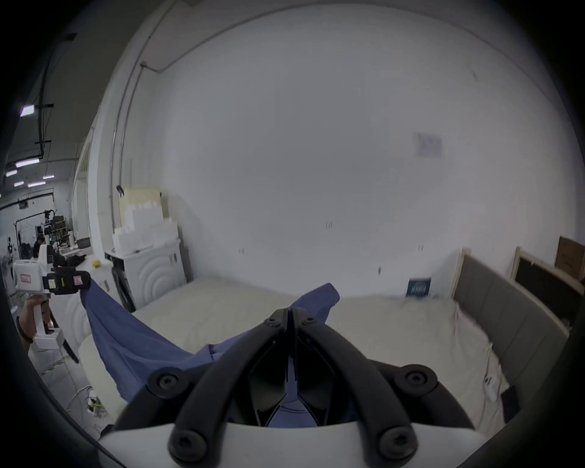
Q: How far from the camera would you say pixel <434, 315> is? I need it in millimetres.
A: Maybe 691 millimetres.
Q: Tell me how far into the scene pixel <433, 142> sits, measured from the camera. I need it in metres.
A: 0.761 metres, roughly.
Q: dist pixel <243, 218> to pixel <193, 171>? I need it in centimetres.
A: Close to 66.0 centimetres.
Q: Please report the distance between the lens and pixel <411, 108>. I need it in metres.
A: Somewhere near 0.751 metres.
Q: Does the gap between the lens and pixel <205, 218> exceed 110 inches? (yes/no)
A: no
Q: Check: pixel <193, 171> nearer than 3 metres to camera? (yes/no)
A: yes
